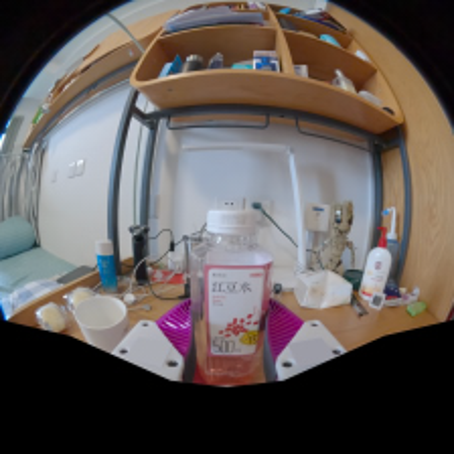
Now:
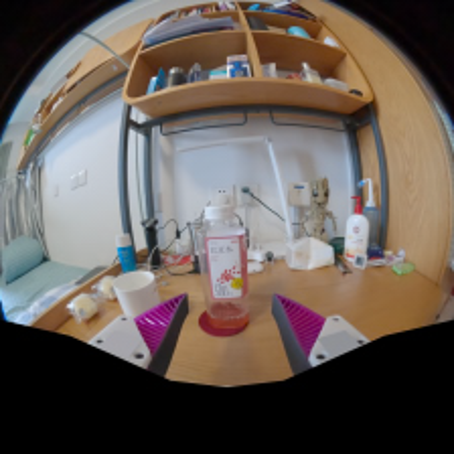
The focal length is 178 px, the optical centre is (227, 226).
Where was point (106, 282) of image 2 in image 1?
[78, 295]
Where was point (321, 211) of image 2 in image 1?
[341, 241]
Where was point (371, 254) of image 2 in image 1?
[389, 293]
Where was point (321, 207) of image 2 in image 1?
[342, 236]
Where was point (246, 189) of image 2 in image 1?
[257, 205]
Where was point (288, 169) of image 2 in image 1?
[308, 187]
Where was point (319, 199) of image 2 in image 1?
[341, 227]
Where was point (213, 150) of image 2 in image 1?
[225, 155]
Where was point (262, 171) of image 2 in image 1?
[278, 185]
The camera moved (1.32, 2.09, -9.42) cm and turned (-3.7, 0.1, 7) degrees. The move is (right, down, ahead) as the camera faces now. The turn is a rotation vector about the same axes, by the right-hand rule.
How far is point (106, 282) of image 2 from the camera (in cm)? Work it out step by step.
Same point in image 1: (78, 295)
Lens distortion: too large to triangulate
Estimated depth ≈ 31.7 cm
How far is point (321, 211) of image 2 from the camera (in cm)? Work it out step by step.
Same point in image 1: (341, 241)
Lens distortion: too large to triangulate
Estimated depth ≈ 50.1 cm
